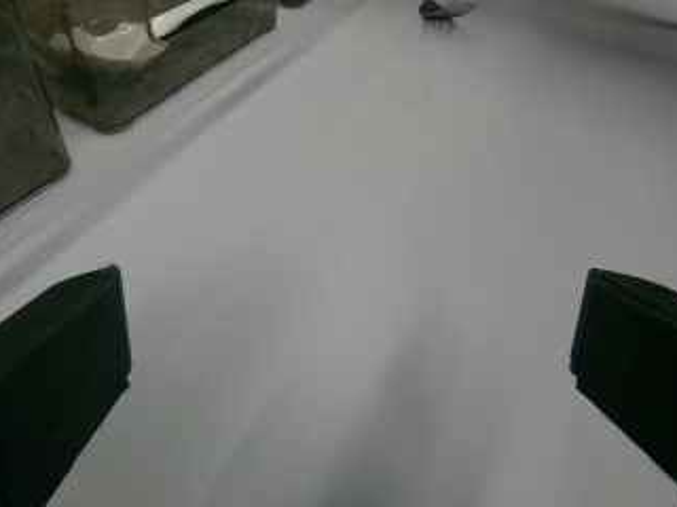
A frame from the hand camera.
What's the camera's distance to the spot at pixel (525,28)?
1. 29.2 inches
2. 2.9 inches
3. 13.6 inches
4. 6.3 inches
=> 3.
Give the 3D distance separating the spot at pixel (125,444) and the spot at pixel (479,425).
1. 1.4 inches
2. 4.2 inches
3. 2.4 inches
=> 2.
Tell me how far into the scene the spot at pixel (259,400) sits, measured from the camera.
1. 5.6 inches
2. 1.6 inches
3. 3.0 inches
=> 1.
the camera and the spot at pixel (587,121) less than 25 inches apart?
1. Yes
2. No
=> 1.
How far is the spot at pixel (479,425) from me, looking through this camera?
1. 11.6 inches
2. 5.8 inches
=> 2.
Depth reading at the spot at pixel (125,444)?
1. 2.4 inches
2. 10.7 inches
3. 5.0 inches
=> 3.
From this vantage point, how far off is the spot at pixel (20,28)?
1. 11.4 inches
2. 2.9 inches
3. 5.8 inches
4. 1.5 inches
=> 3.
